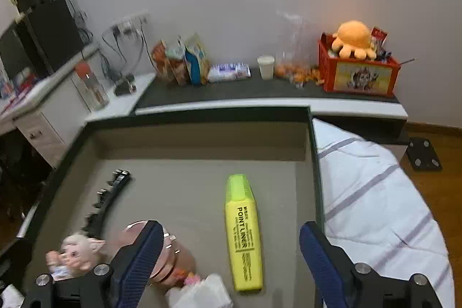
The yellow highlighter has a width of 2.5 cm.
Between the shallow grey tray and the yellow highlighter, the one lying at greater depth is the shallow grey tray.
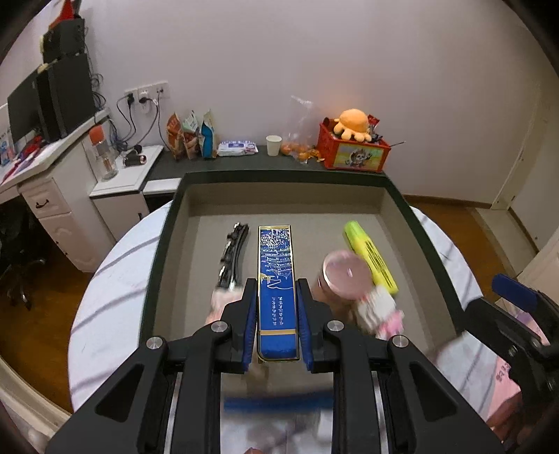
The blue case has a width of 1.9 cm.
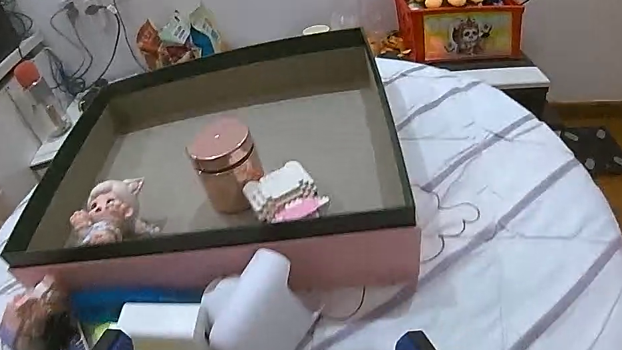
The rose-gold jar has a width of 4.3 cm.
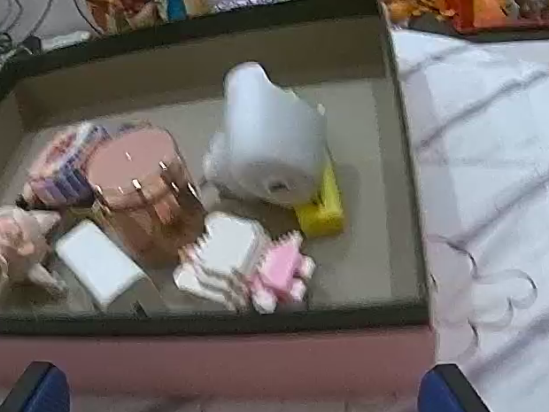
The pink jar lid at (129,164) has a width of 4.3 cm.
